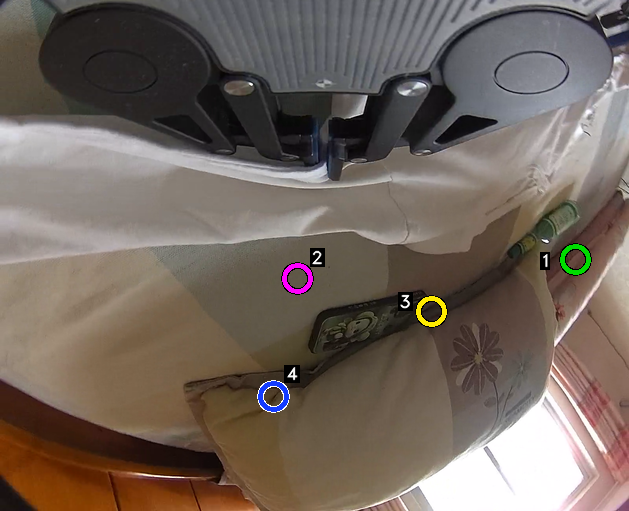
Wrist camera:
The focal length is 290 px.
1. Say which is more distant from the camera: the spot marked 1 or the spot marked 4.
spot marked 1
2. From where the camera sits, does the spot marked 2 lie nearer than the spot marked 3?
yes
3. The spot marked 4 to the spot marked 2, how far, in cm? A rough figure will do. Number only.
19
